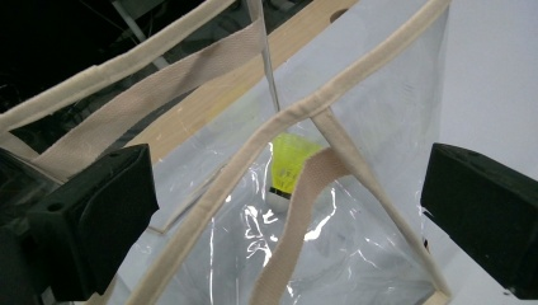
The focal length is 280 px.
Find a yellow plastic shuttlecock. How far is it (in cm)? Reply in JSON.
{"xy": [293, 149], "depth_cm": 30.9}
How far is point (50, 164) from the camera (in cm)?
18.1
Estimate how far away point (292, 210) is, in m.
0.146
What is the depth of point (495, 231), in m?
0.068
